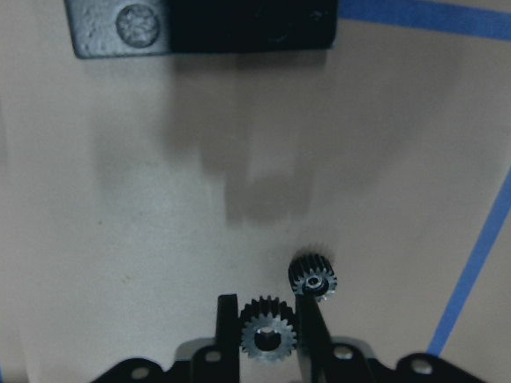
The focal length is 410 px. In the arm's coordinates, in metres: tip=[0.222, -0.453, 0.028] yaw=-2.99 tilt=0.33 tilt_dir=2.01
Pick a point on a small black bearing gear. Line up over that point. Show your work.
Small black bearing gear: pixel (266, 339)
Spot straight below the gripper: (266, 319)
Offset right in the image ~ -0.002 m
Offset up in the image ~ 0.000 m
Image right, in the arm's axes = (cos(yaw), sin(yaw)) = (cos(-2.99), sin(-2.99)) = (-0.989, -0.151)
Image up, in the arm's axes = (-sin(yaw), cos(yaw)) = (0.151, -0.989)
Move = offset right * image right + offset up * image up = -0.002 * (-0.989, -0.151) + 0.000 * (0.151, -0.989) = (0.002, 0.000) m
Target = tip + move = (0.222, -0.453) + (0.002, 0.000) = (0.224, -0.453) m
Length of the move = sqrt(0.002**2 + 0.000**2) = 0.002 m
Lined up already (within 0.02 m)? 0.002 < 0.02, so yes
